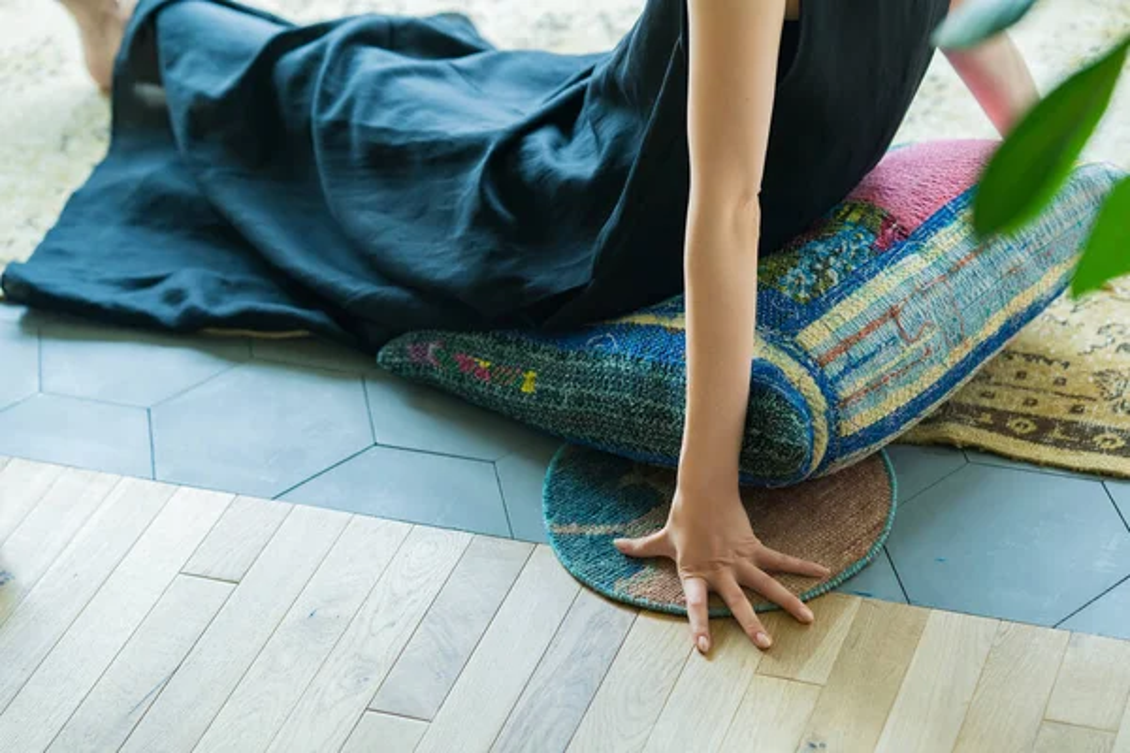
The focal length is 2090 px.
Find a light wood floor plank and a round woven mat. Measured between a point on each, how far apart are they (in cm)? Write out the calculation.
Light wood floor plank: pixel (452, 629), depth ≈ 213.5 cm
Round woven mat: pixel (776, 520), depth ≈ 221.8 cm
Offset across the image ≈ 35.6 cm
Depth offset = 221.8 − 213.5 = 8.3 cm
Straight-line distance = √(offset across the image² + depth offset²) = √(35.6² + 8.3²) = 36.6 cm
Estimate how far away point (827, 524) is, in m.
2.210
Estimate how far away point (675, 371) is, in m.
2.218
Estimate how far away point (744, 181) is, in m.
2.025
